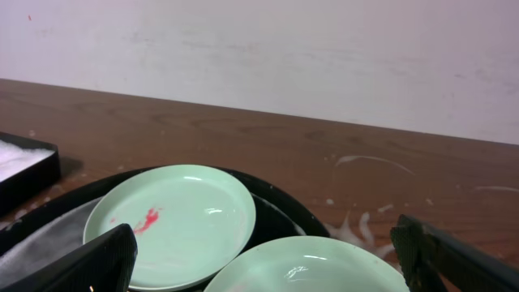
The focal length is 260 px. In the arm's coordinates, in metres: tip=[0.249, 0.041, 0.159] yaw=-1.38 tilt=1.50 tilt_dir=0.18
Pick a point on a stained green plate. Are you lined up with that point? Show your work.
Stained green plate: at (169, 223)
Spot straight below the gripper: below the image
Error right in the image ≈ -0.094 m
Error up in the image ≈ 0.161 m
Image right, in the arm's axes = (cos(yaw), sin(yaw)) = (cos(-1.38), sin(-1.38)) = (0.190, -0.982)
Image up, in the arm's axes = (-sin(yaw), cos(yaw)) = (0.982, 0.190)
Move = error right × image right + error up × image up = -0.094 × (0.190, -0.982) + 0.161 × (0.982, 0.190) = (0.140, 0.123) m
New position = tip + move = (0.249, 0.041) + (0.140, 0.123) = (0.389, 0.164) m
Distance to move = √(0.140² + 0.123²) = 0.186 m
Lined up (within 0.02 m)? 0.186 ≥ 0.02, so no
